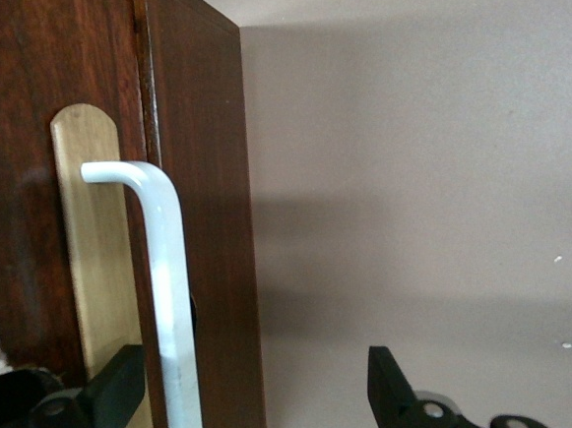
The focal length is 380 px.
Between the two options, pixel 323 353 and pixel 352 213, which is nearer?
pixel 352 213

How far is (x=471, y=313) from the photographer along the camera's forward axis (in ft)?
0.813

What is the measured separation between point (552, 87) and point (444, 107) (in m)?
0.057

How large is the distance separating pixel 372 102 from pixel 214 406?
212mm

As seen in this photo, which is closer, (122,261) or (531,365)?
(122,261)

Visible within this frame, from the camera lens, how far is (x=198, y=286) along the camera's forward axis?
20.7cm

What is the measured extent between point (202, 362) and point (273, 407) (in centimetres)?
12.9

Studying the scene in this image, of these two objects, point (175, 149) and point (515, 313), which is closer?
point (175, 149)

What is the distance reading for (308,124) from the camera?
26.4 centimetres

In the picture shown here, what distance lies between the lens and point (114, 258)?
0.470ft

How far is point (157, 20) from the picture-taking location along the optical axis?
17.1 centimetres

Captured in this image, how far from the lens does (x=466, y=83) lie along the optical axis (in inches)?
9.07

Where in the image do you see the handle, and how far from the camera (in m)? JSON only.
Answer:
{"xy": [174, 316], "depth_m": 0.131}

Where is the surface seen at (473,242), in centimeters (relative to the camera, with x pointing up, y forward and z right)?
(-1.8, 24.2, 11.8)

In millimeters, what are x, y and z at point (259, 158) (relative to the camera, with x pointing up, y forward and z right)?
(40, 279, -20)

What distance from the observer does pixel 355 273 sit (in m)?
0.268

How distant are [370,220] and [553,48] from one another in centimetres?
14.1

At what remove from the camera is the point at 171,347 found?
131mm
